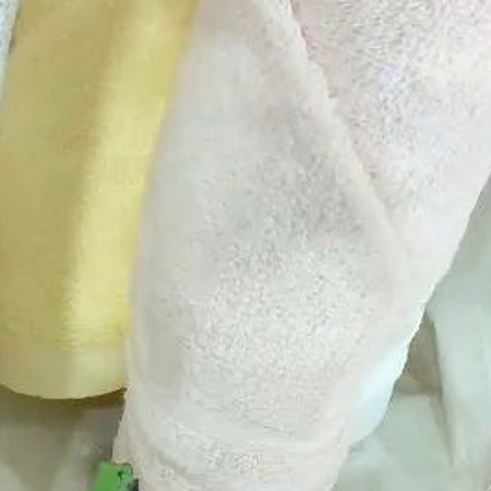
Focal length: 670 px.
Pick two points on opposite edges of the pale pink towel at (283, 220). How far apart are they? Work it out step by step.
Real size ≈ 6.9 cm
Edges: (155, 163), (433, 288)
Size in the image = √((433 − 155)² + (288 − 163)²) = 305 px
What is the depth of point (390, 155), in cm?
12.4
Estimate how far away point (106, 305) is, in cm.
19.1
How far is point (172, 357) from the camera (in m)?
0.152
